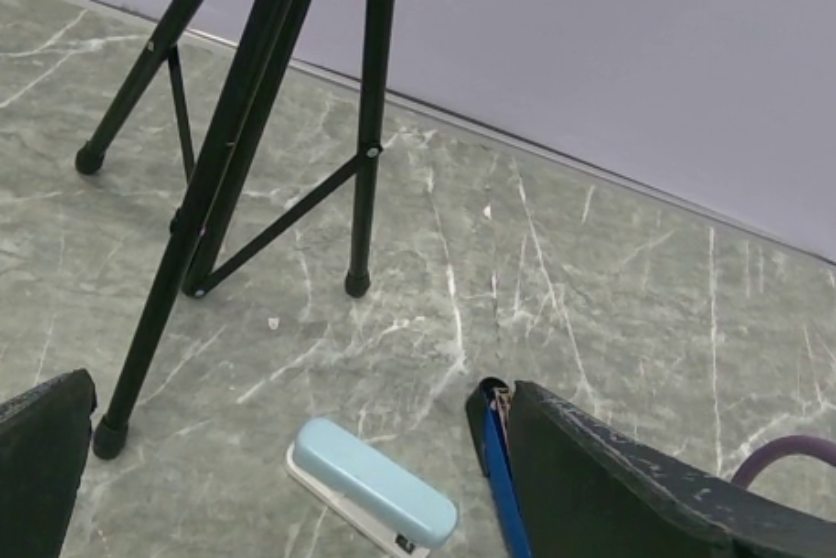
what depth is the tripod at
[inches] 12.2 inches.
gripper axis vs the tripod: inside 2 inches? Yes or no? No.
